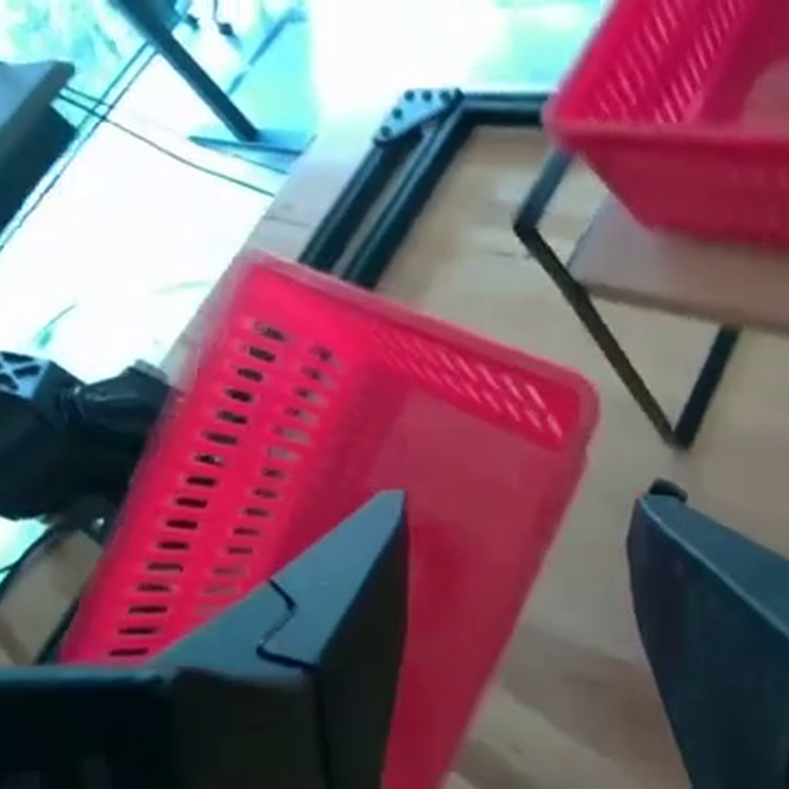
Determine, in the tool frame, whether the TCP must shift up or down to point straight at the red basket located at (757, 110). Up
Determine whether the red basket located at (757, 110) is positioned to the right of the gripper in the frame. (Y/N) Y
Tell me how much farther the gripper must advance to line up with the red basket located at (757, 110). Approx. 7.9 in
